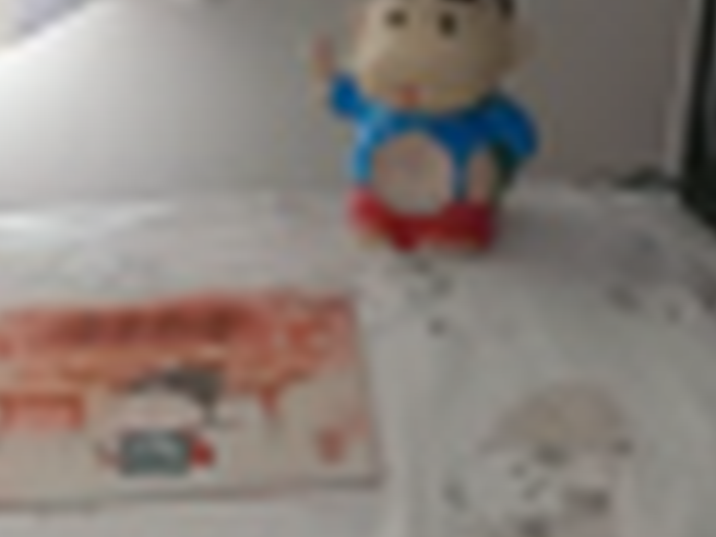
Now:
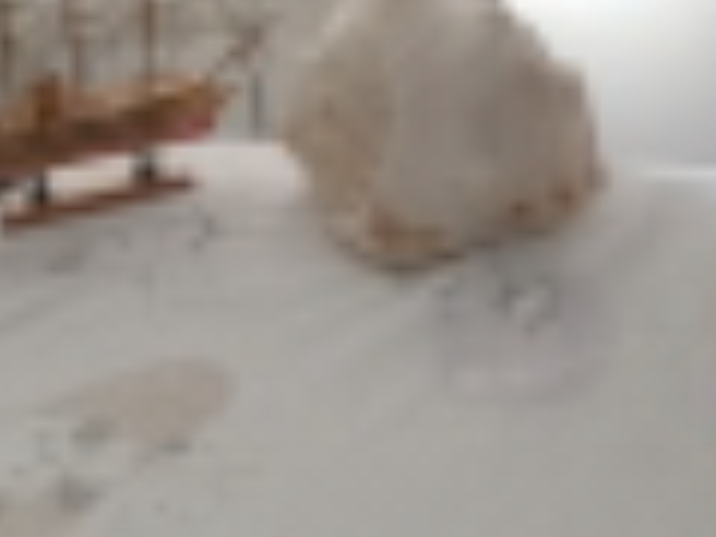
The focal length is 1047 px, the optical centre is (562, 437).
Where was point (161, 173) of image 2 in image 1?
out of view
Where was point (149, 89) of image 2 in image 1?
out of view
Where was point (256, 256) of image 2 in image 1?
out of view
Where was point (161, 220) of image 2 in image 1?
out of view
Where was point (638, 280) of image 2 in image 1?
out of view
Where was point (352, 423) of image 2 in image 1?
out of view
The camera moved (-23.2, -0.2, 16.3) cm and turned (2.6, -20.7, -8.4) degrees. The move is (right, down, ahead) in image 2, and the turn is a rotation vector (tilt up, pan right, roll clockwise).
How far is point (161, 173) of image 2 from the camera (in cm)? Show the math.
Same point in image 1: out of view, so can't triangulate
Depth by eye ≈ 62.3 cm
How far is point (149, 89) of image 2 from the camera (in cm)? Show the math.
Same point in image 1: out of view, so can't triangulate
Depth by eye ≈ 58.2 cm
